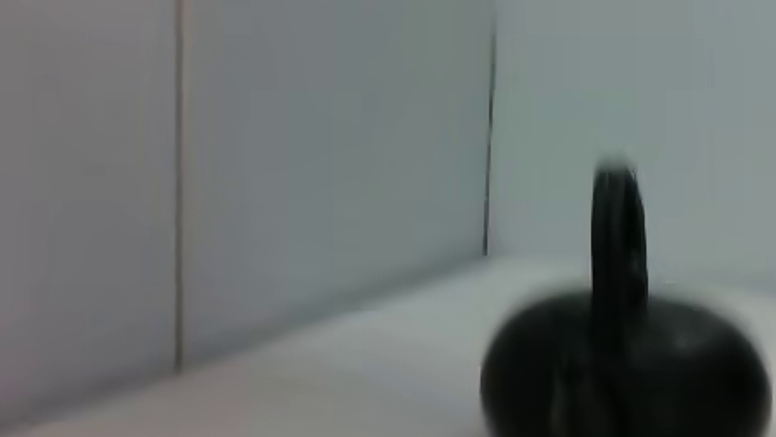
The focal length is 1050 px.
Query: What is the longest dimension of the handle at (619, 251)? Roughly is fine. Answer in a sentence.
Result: Measured along its longest side, the handle at (619, 251) is about 83 mm.
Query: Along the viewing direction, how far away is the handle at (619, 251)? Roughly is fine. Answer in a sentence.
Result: From where the picture was taken, the handle at (619, 251) is about 451 mm away.
